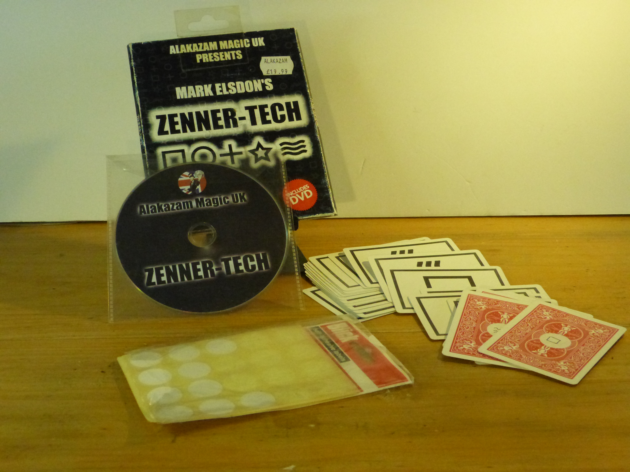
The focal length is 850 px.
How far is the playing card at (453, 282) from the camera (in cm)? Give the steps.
Edges: (389, 286), (508, 282)
Physical size ≈ 8.5 cm
Size in pixels = √((508 - 389)² + (286 - 282)²) = 119 px
Depth = focal length · physical size / size in pixels = 850 · 8.5 / 119 = 60.7 cm
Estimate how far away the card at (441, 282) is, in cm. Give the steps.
Edges: (389, 287), (508, 282)
Physical size ≈ 8.4 cm
Size in pixels = √((508 - 389)² + (287 - 282)²) = 119 px
Depth = focal length · physical size / size in pixels = 850 · 8.4 / 119 = 60.0 cm
